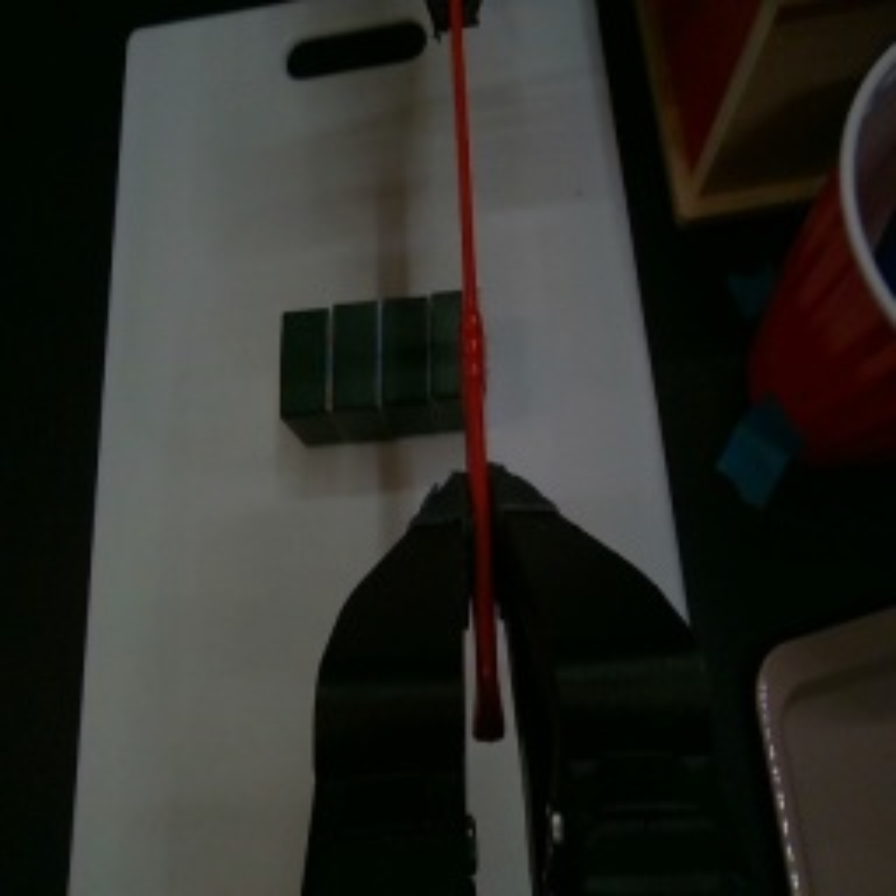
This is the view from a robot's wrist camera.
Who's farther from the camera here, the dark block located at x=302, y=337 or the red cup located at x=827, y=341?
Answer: dark block
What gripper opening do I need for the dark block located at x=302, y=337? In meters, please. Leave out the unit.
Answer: 0.019
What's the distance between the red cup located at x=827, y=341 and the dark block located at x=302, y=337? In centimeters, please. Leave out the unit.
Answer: 19.5
